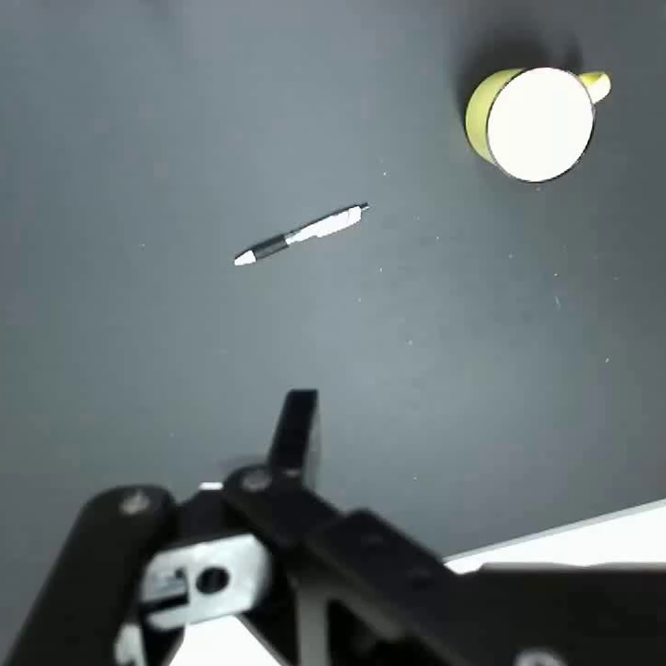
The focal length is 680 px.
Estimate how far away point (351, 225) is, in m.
0.672
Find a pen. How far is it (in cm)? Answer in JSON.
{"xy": [308, 229], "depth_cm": 66.5}
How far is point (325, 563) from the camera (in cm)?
8.9
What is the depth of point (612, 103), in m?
0.672
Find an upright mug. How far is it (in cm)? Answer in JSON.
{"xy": [537, 125], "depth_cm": 57.5}
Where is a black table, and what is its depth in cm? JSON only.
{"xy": [62, 351], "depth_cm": 67.2}
